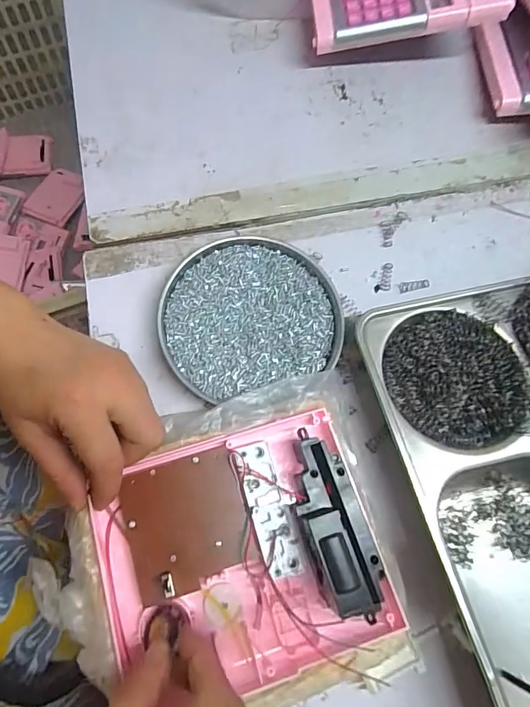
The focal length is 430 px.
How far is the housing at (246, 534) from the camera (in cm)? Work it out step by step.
Endpoints: (105, 603), (372, 530)
True size ≈ 16.2 cm
Apparent size = √((372 − 105)² + (603 − 530)²) = 277 px
Distance = focal length × true size ÷ apparent size = 430 × 16.2 ÷ 277 = 25.1 cm
